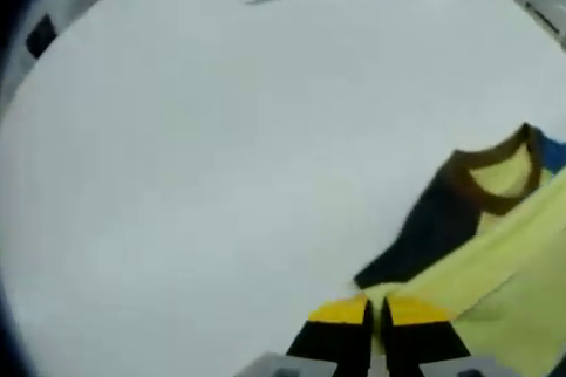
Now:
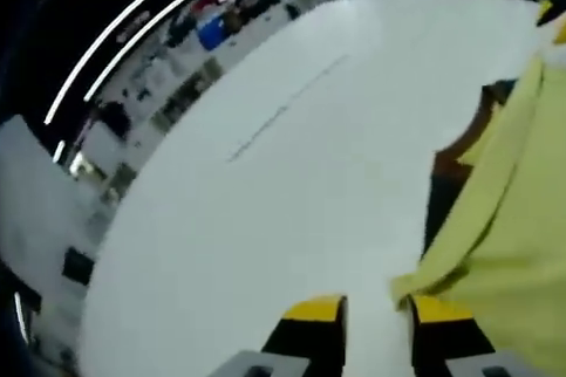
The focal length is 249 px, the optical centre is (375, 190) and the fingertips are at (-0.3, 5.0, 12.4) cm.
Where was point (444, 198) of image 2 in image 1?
[439, 204]
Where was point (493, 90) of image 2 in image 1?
[530, 132]
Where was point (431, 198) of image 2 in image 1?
[425, 193]
